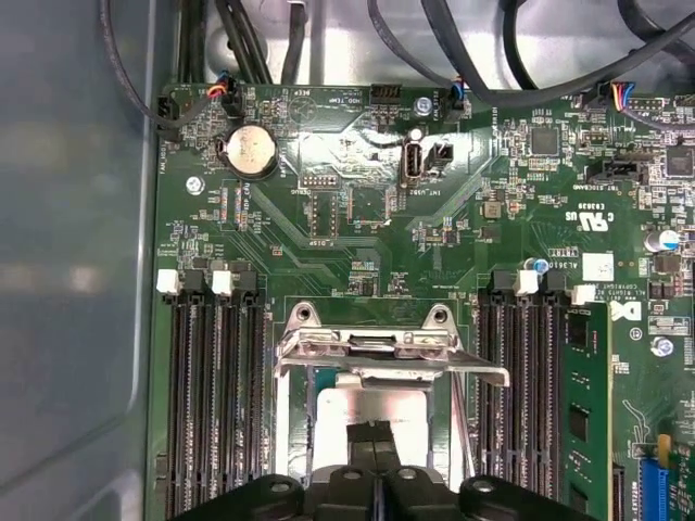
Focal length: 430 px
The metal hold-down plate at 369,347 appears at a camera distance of 0.17 m.
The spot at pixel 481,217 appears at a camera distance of 0.18 m.
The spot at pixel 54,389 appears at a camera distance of 0.12 m.
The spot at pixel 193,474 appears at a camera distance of 0.17 m.
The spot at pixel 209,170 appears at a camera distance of 0.18 m.
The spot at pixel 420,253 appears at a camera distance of 0.18 m.
